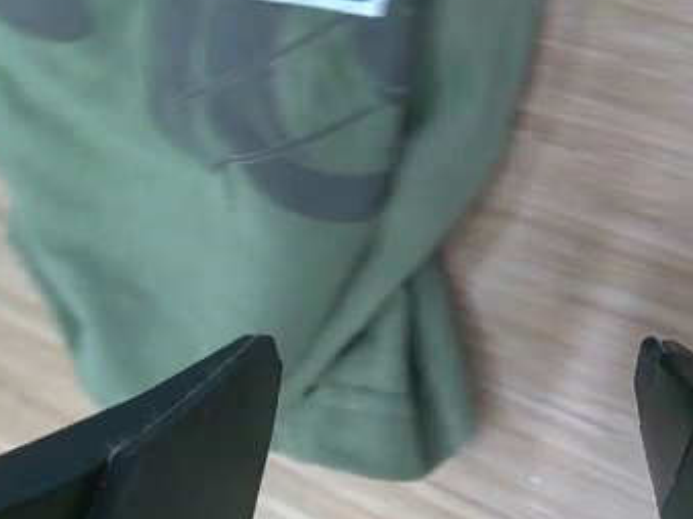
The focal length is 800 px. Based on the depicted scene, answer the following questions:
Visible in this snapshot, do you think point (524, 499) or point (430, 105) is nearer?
point (430, 105)

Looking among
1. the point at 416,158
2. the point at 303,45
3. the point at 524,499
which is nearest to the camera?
the point at 303,45

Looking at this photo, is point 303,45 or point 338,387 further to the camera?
point 338,387

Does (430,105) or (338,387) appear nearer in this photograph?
(430,105)

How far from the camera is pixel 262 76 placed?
15.9 cm

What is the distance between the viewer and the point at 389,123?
0.165 m

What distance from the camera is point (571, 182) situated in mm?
187

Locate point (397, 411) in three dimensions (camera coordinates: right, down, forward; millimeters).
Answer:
(13, 39, 205)

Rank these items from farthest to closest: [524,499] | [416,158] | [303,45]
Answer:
[524,499] > [416,158] > [303,45]

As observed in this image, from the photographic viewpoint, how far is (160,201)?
0.601ft

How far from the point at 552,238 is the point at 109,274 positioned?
0.352 ft

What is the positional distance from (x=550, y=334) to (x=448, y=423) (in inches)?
1.46

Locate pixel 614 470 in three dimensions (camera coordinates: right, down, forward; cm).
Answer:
(6.6, 5.2, 18.9)

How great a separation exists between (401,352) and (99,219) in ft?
0.255

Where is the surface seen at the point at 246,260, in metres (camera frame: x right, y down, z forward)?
(-0.021, 0.000, 0.181)

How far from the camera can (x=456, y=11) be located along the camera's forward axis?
0.561ft

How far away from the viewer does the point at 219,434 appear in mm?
123

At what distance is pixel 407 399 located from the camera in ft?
0.674

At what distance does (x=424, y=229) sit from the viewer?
0.616 feet

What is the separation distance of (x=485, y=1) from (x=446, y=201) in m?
0.046

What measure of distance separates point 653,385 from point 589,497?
63 mm

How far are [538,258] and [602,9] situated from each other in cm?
6.1

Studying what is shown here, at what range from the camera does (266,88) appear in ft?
0.526
